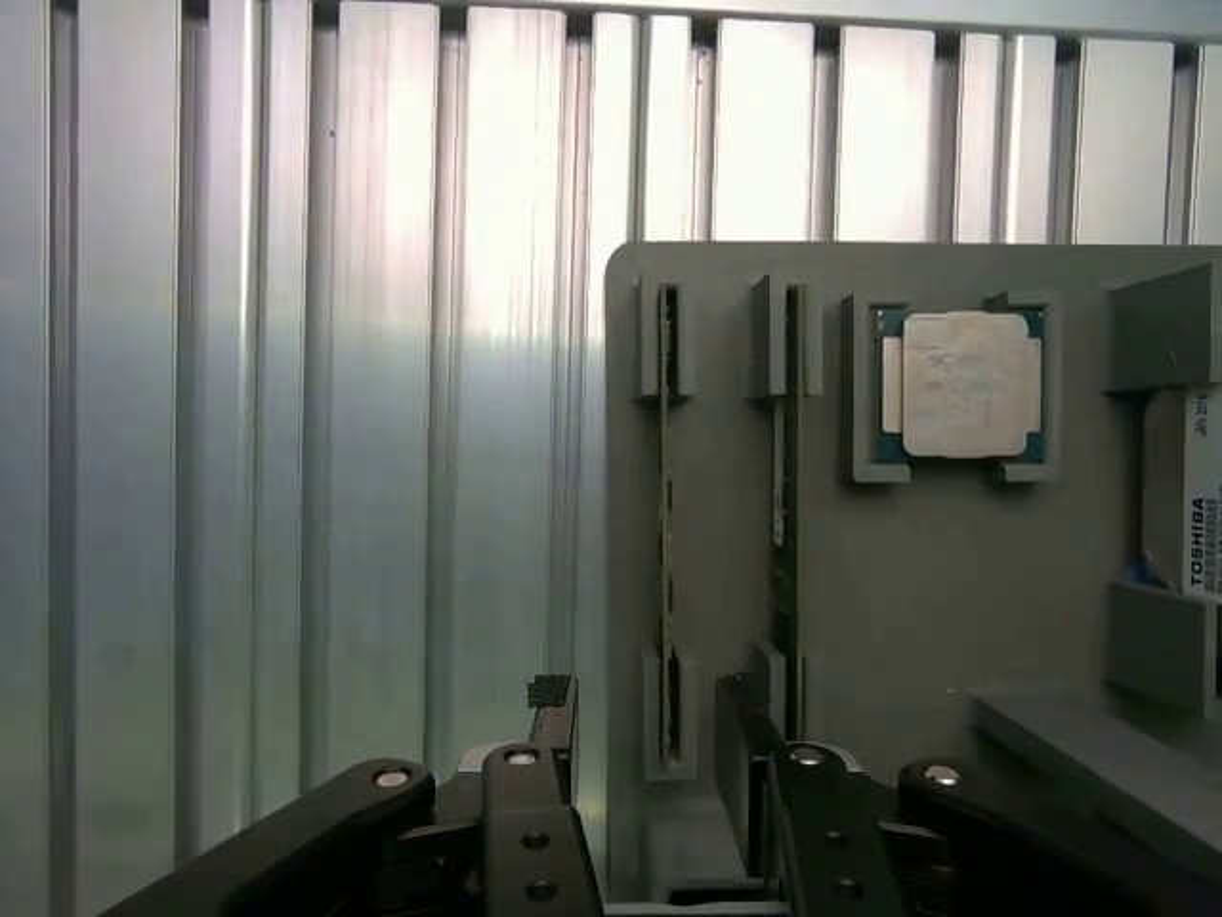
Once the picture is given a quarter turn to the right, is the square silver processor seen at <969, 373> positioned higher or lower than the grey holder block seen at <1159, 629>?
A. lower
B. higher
B. higher
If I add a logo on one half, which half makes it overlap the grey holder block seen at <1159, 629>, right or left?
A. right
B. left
A. right
